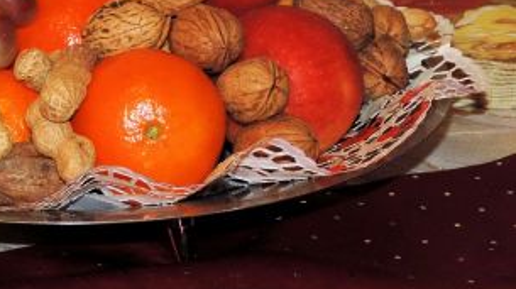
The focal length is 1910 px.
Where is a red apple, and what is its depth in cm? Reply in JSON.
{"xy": [310, 66], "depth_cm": 84.7}
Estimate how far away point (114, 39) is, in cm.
83.3
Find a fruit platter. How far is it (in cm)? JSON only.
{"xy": [76, 53], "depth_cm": 83.1}
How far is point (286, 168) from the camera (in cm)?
79.4
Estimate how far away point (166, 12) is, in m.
0.855
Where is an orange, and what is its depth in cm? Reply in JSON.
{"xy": [154, 115], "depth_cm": 79.7}
